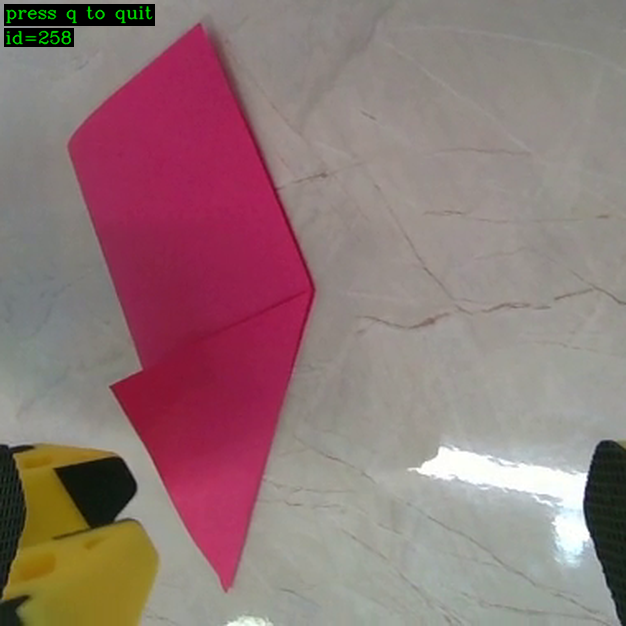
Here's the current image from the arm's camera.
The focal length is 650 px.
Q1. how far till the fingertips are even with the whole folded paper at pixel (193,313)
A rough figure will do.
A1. 14 cm

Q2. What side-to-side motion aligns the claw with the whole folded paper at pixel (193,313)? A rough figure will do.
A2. 4 cm to the left

